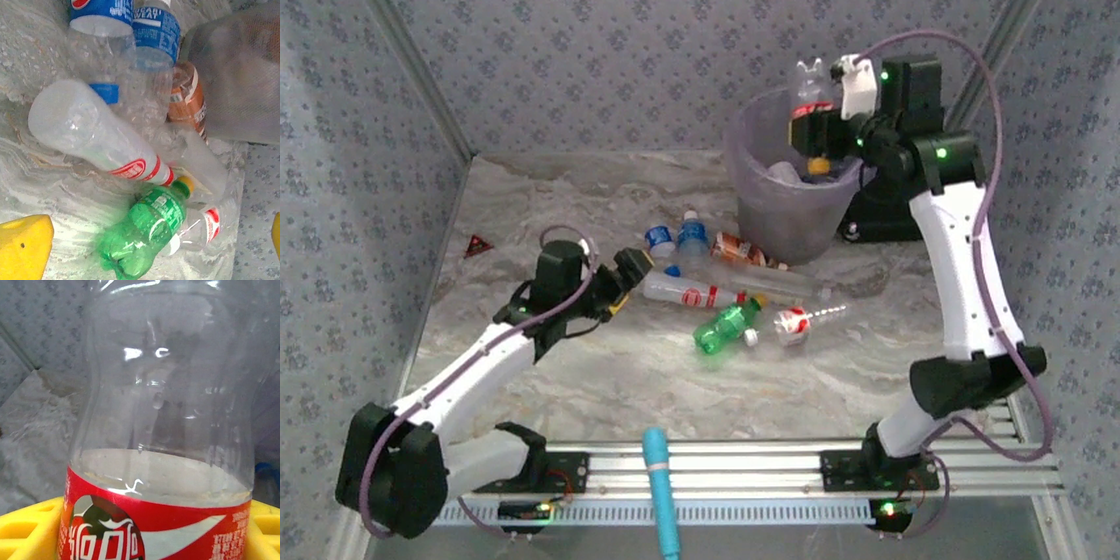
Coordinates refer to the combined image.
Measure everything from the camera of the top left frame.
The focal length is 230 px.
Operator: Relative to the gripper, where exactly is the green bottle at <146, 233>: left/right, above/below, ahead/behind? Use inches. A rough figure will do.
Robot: 1 to the left, 5 down and 4 forward
